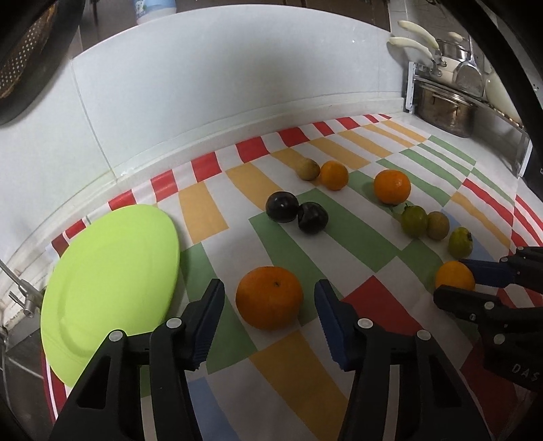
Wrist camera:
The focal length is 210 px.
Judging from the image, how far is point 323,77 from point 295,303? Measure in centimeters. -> Approximately 39 centimeters.
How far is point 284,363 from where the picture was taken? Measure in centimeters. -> It's 11 centimeters away.
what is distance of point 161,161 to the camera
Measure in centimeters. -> Estimated at 25 centimeters.
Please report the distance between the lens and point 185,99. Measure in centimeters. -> 23 centimeters, roughly.
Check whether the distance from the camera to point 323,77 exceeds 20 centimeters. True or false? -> True
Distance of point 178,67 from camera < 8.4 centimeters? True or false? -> False
